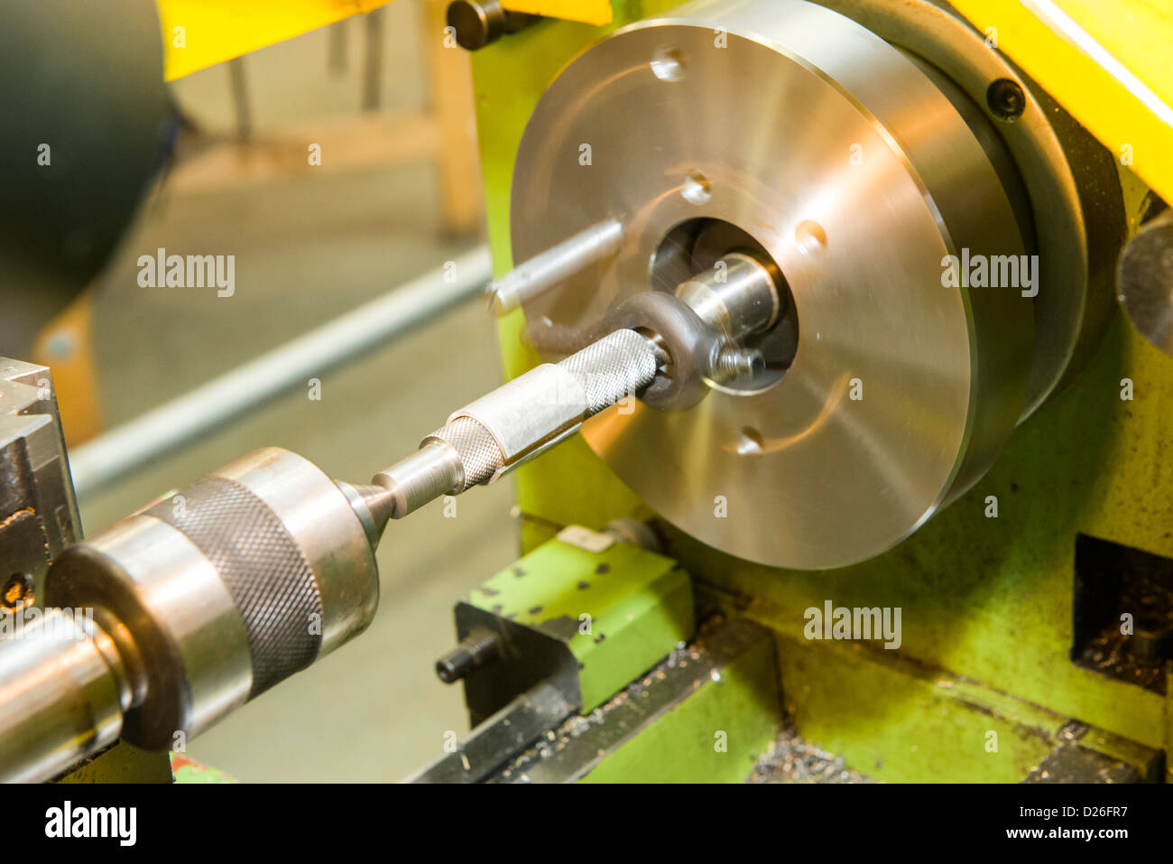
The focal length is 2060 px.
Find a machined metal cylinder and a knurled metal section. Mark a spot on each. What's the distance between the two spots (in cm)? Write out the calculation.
Machined metal cylinder: at (222, 590), depth ≈ 49.5 cm
Knurled metal section: at (254, 573), depth ≈ 49.9 cm
Gap across the image ≈ 0.8 cm
Depth gap = 49.9 - 49.5 = 0.4 cm
Total distance = √(gap across the image² + depth gap²) = √(0.8² + 0.4²) = 0.9 cm
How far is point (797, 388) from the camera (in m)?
0.566
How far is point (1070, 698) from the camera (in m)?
0.606
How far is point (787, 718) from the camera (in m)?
0.660
